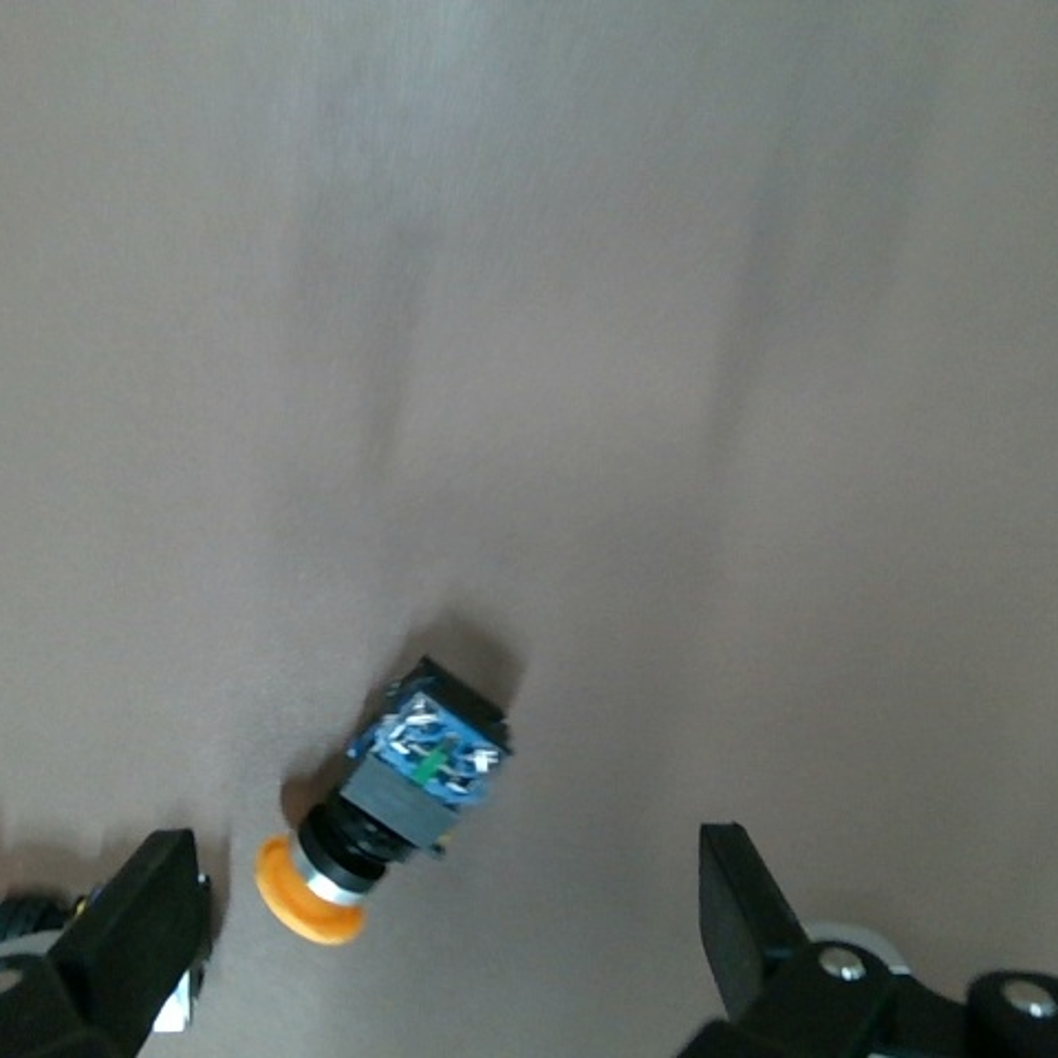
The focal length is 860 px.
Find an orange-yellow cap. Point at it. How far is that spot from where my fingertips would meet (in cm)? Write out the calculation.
Where the fingertips would meet: pixel (449, 843), depth ≈ 16.4 cm
Orange-yellow cap: pixel (327, 924), depth ≈ 24.3 cm
Forward = object depth - fingertip depth = 24.3 - 16.4 = 7.9 cm
Right of the fingertips ≈ -4.0 cm
Down from the fingertips ≈ 5.3 cm
Straight-line distance = √(forward² + right² + down²) = √(7.9² + (-4.0)² + 5.3²) = 10.3 cm
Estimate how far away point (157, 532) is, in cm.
24.6
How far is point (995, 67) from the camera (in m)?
0.225
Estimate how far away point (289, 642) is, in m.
0.256
